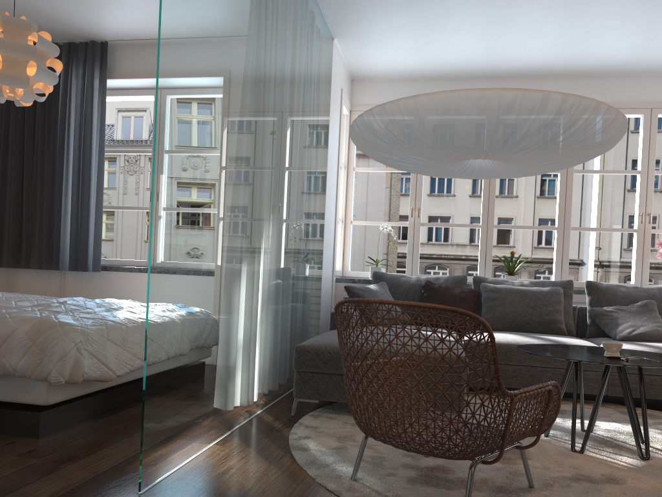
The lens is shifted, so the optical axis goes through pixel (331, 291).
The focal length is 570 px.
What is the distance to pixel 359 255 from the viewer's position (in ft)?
209

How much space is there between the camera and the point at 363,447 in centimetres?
221

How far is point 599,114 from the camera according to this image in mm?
2602

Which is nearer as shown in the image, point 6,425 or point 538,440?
point 538,440

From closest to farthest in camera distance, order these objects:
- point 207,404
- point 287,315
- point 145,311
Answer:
1. point 207,404
2. point 145,311
3. point 287,315

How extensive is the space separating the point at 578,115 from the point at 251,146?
1.56 m

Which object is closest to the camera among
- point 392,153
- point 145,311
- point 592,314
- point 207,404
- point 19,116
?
point 207,404

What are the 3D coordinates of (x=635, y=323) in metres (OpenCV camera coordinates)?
(2.29, 0.24, 4.29)

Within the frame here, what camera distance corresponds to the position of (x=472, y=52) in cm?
491

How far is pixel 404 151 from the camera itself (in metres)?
3.00

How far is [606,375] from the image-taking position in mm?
2733

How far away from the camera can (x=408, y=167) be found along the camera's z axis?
10.9ft

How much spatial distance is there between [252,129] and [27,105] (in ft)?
6.12

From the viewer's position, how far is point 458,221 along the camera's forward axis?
197ft

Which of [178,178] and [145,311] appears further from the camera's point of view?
[145,311]

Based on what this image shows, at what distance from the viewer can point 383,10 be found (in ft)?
13.8

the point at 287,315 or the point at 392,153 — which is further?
the point at 287,315

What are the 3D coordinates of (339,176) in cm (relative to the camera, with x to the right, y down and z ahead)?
(7, -106, 524)

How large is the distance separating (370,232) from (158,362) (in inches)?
2425

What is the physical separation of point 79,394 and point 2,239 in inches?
125

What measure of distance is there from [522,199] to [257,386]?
57.8m

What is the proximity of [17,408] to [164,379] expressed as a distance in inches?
38.8

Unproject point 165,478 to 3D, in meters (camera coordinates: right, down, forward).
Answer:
(-0.62, 0.70, 2.15)
